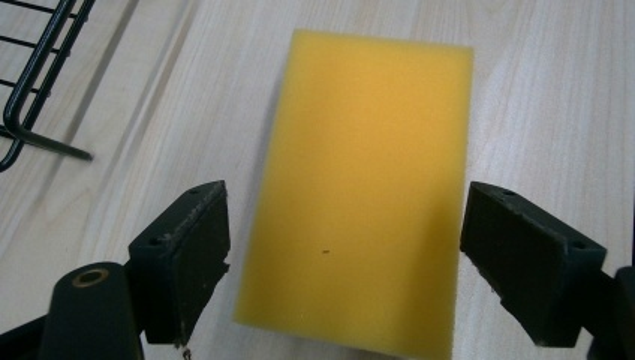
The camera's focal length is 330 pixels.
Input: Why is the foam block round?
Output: It isn't round; it's rectangular.
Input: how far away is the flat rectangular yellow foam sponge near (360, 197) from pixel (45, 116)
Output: 16.6 centimetres.
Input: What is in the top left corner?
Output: It is part of a black wire rack.
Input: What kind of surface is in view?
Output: It is a pale surface with a light wood-grain pattern.
